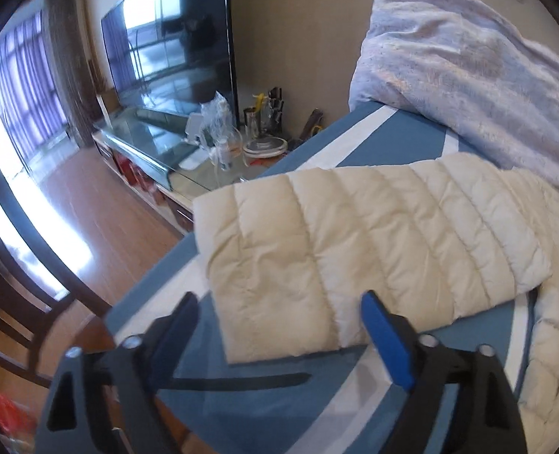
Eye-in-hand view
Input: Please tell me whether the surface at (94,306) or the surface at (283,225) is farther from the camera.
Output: I think the surface at (94,306).
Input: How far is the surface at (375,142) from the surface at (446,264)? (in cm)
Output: approx 21.8 centimeters
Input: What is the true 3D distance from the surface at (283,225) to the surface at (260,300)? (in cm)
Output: That's roughly 5.6 centimeters.
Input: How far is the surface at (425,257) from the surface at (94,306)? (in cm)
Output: ~76.6 centimeters
